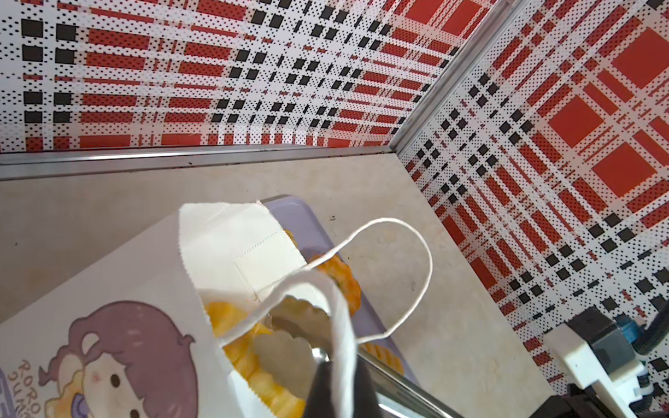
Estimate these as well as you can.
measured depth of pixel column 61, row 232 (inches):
18.3
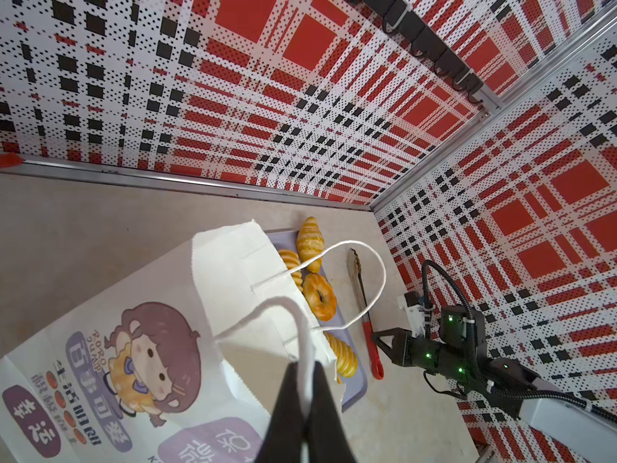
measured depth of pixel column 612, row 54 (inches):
22.2
